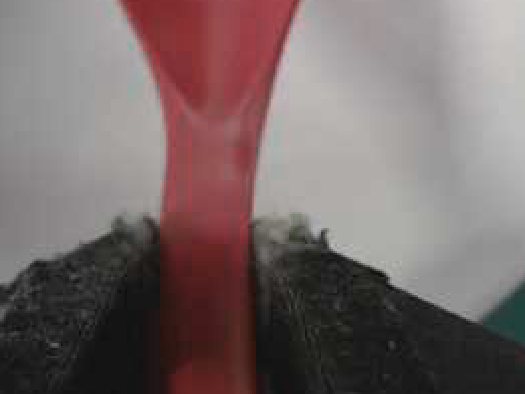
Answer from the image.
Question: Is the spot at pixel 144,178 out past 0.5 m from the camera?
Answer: no

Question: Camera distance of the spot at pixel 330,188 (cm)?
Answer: 24.1 cm

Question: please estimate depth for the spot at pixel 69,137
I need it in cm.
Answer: 25.2 cm

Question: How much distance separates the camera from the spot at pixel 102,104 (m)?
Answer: 0.255 m

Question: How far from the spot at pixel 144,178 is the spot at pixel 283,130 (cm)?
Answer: 2.8 cm

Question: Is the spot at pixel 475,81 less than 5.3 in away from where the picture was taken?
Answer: no

